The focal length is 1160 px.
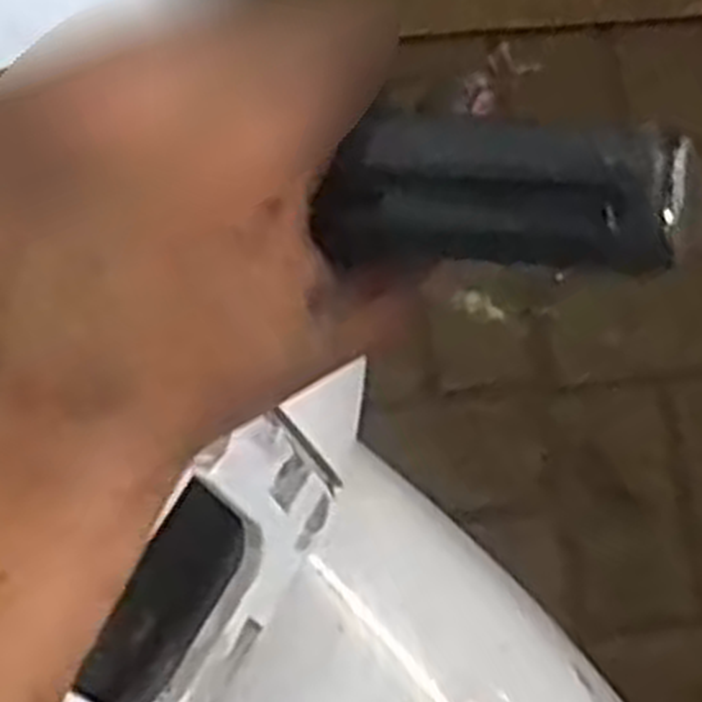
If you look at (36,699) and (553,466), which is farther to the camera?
(553,466)

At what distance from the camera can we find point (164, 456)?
0.215 m

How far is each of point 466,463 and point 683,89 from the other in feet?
1.419

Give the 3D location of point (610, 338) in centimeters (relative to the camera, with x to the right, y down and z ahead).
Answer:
(23.4, -1.1, 103.8)

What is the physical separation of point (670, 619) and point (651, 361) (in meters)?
0.222

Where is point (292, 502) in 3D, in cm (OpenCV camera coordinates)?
(-2.0, 5.3, 41.3)

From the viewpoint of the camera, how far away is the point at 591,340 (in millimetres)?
1037

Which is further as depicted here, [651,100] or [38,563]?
[651,100]

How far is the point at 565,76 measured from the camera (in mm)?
1086

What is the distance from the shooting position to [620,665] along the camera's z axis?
1.002m

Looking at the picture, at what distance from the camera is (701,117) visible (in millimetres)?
1126

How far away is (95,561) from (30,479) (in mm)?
19

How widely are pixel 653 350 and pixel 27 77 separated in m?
0.924

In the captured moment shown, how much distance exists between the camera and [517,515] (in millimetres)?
1016

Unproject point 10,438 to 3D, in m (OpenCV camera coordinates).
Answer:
(-0.058, 0.015, 0.206)

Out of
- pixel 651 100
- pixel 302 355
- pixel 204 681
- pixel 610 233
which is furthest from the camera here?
pixel 651 100

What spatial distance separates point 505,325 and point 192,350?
85.5cm

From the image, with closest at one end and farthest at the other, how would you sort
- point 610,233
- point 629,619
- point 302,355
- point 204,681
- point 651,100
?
1. point 610,233
2. point 302,355
3. point 204,681
4. point 629,619
5. point 651,100

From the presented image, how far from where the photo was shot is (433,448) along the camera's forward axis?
102.0cm

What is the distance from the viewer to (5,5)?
11.59 inches

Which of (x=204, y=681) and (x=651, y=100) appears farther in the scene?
(x=651, y=100)

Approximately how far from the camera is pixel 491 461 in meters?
1.020

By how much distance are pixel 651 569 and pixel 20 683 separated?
0.875 meters
